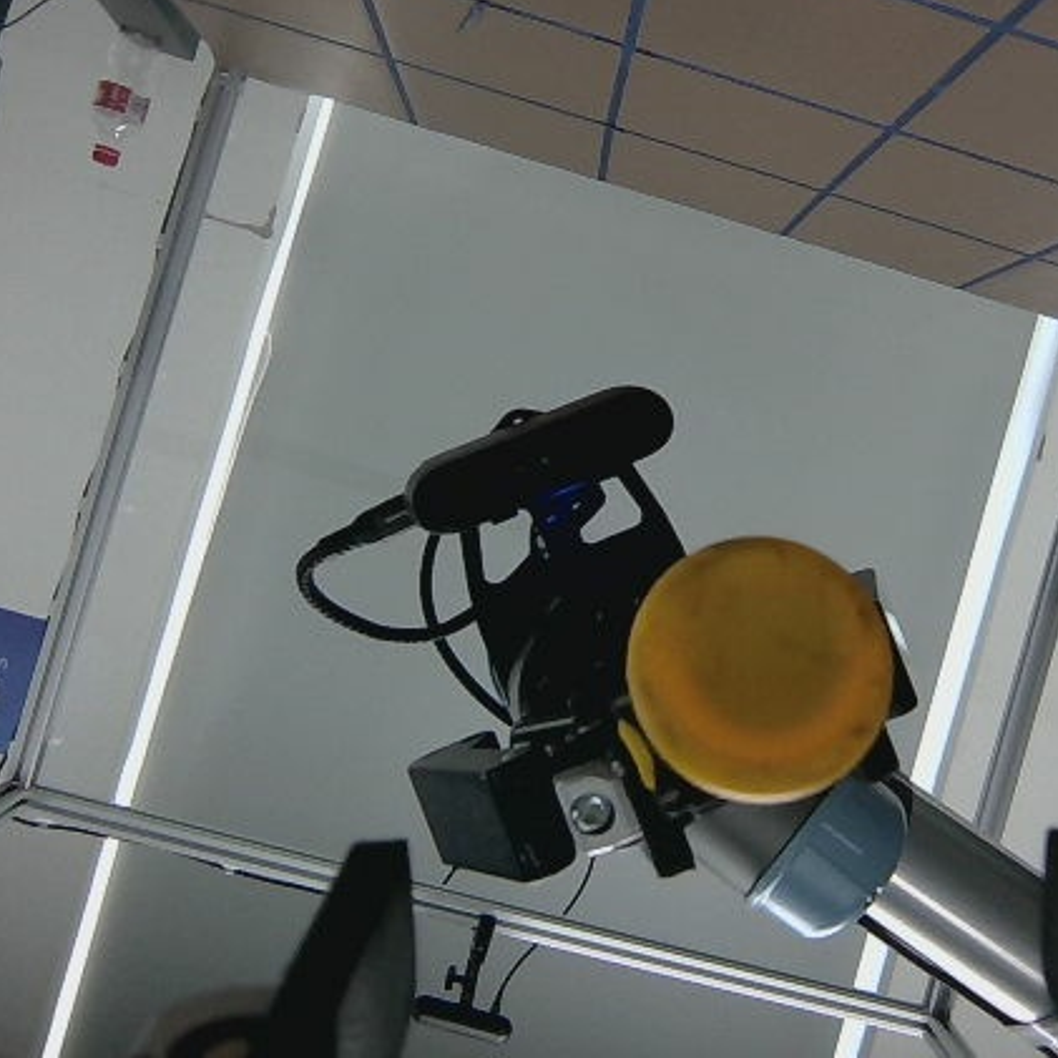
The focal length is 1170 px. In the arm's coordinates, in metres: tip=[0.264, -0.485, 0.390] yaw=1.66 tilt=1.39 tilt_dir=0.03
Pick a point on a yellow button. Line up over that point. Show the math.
Yellow button: pixel (762, 662)
Going straight down, the gripper lands at: (745, 793)
Gap right in the picture ~ -0.003 m
Gap up in the picture ~ -0.006 m (measured in the arm's xy plane; from this camera angle, the point appears above the landing spot)
Picture right, in the arm's axes = (cos(yaw), sin(yaw)) = (cos(1.66), sin(1.66)) = (-0.089, 0.996)
Picture up, in the arm's axes = (-sin(yaw), cos(yaw)) = (-0.996, -0.089)
Move = gap right * picture right + gap up * picture up = -0.003 * (-0.089, 0.996) + (-0.006) * (-0.996, -0.089) = (0.006, -0.002) m
Target = tip + move = (0.264, -0.485) + (0.006, -0.002) = (0.270, -0.487) m
Distance to move = sqrt(0.006**2 + (-0.002)**2) = 0.006 m
Lined up before the move (within 0.02 m)? 0.006 < 0.02, so yes
